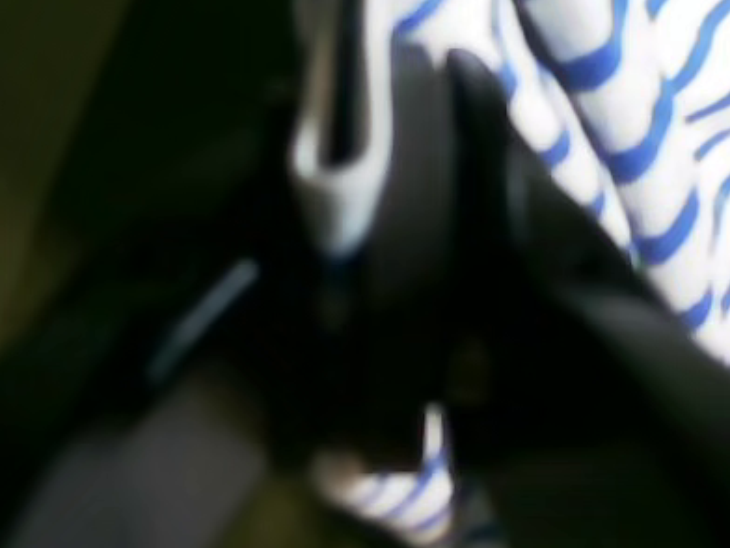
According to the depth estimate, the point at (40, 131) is 7 in from the camera.
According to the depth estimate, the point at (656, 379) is 3 in from the camera.
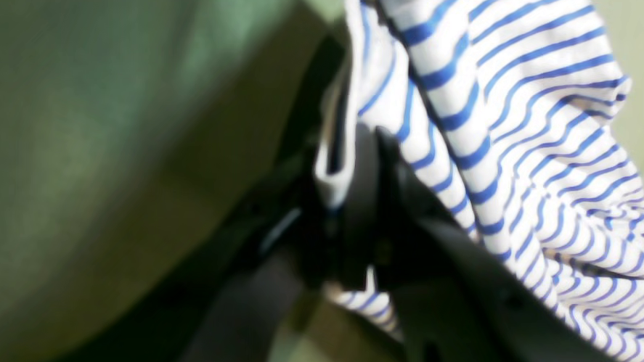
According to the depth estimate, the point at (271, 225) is 3 in from the camera.
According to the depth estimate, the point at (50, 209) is 6 in from the camera.
